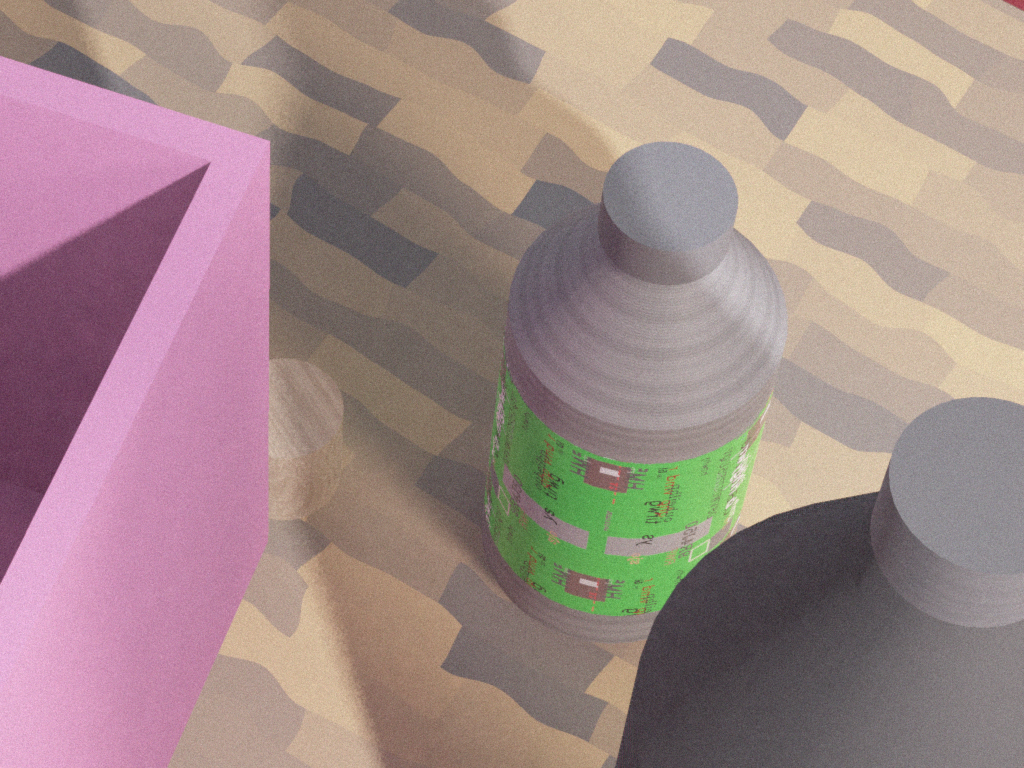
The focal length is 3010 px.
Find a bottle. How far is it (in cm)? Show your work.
Location: (629, 396)
Opposite edges: (501, 359), (763, 424)
Span in pixels = sqrt((763 - 501)^2 + (424 - 359)^2) = 270 px
Actual span ≈ 6.4 cm
Distance = focal length * actual span / span in pixels = 3010 * 6.4 / 270 = 71.3 cm
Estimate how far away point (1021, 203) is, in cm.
85.5
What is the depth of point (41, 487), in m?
0.78
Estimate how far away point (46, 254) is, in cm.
68.4
